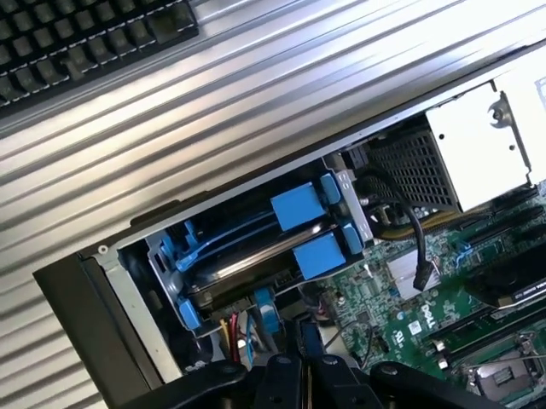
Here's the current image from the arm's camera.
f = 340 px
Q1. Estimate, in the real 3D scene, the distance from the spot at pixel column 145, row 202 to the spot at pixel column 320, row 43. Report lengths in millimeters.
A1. Looks like 244 mm.

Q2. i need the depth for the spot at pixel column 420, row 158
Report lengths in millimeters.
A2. Somewhere near 212 mm.

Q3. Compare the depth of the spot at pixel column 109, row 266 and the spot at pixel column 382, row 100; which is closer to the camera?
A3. The spot at pixel column 109, row 266.

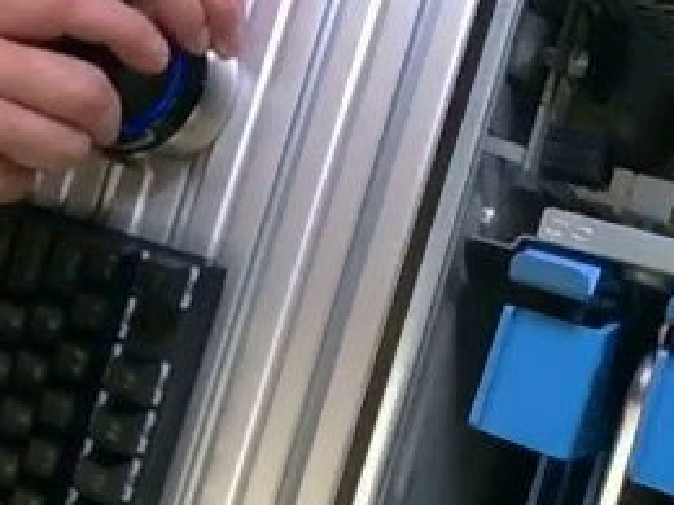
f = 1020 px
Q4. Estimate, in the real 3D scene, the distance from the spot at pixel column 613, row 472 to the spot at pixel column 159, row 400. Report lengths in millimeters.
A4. Looks like 240 mm.

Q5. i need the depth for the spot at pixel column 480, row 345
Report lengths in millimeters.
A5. Somewhere near 231 mm.

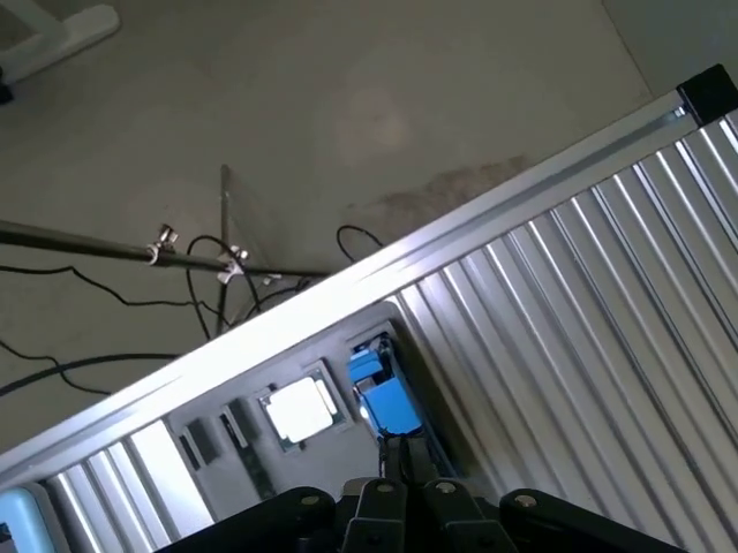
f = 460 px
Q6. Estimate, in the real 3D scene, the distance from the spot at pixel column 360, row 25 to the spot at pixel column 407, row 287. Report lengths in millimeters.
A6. Looks like 1143 mm.

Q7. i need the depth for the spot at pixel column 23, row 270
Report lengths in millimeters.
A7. Somewhere near 1256 mm.

